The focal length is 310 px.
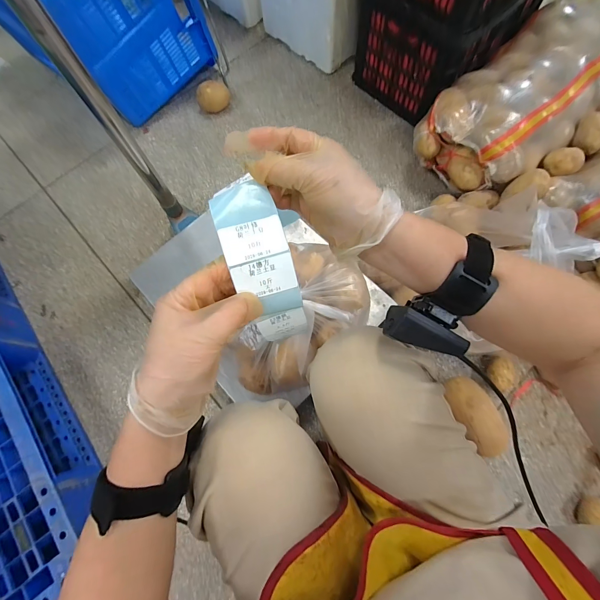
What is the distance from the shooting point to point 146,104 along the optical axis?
978 mm

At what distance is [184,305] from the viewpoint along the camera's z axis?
0.238 metres

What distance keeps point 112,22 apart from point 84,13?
0.193ft

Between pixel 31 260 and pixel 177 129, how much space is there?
1.930ft

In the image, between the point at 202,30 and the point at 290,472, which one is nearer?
the point at 290,472

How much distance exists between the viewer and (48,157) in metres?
1.006

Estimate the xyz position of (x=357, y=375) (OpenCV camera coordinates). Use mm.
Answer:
(55, 71, 294)

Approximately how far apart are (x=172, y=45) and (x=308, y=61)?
0.453 metres

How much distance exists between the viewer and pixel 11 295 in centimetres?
86.4

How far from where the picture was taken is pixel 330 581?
0.283m

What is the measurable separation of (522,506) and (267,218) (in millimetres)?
437

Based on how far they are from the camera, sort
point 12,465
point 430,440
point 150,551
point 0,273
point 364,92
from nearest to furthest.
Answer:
point 150,551
point 430,440
point 12,465
point 0,273
point 364,92

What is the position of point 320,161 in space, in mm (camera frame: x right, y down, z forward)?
(15, -104, 234)

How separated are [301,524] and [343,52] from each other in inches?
49.67

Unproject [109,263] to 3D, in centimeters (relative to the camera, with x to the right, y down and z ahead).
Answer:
(-53.9, -10.3, 88.0)

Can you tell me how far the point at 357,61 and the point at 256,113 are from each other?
36.3 centimetres

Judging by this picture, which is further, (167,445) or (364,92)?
(364,92)

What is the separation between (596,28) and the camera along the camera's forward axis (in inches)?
32.63

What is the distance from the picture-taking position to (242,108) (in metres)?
1.018

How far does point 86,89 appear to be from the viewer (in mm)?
510

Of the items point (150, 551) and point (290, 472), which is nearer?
point (150, 551)

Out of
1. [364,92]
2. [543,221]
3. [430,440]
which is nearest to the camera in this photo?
[430,440]

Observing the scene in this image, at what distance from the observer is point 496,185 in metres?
0.756
